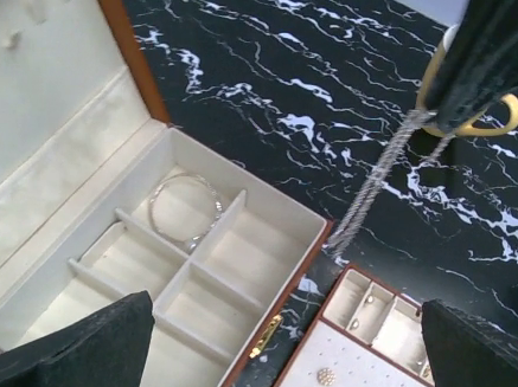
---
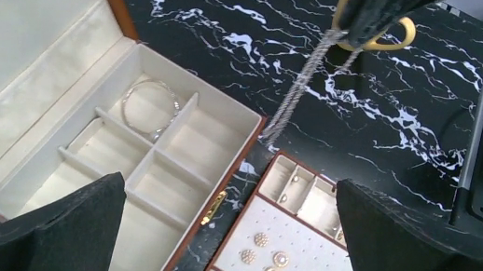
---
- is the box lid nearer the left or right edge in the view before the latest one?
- left
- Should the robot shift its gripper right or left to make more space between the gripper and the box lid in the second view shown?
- right
